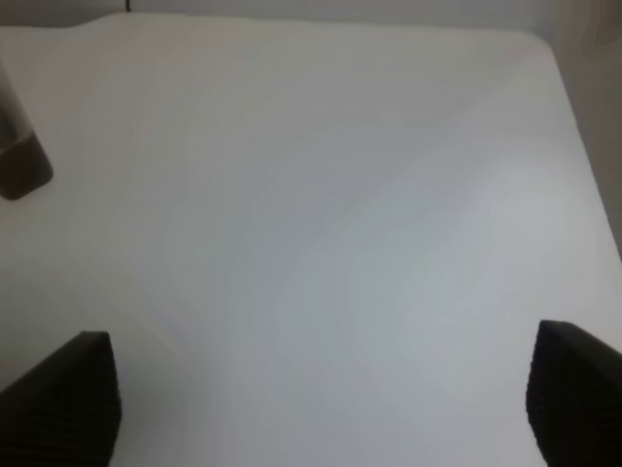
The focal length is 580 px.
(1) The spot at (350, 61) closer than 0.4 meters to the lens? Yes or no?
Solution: No.
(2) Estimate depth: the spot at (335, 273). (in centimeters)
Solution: About 38.8 centimeters.
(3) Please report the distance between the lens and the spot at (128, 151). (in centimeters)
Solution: About 43.3 centimeters.
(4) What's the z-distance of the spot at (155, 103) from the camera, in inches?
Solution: About 18.2 inches.
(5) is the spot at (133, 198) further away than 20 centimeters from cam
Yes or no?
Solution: Yes.
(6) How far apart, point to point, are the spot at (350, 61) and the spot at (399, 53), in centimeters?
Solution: About 4.7 centimeters.
